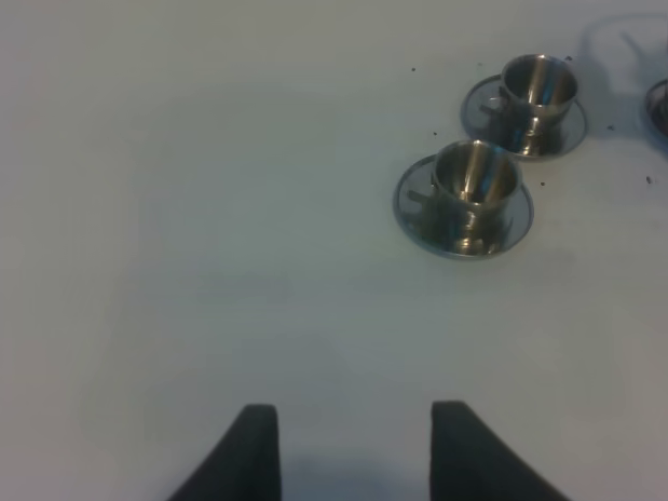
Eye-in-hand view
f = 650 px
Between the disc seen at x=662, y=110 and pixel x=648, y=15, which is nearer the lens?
The disc seen at x=662, y=110
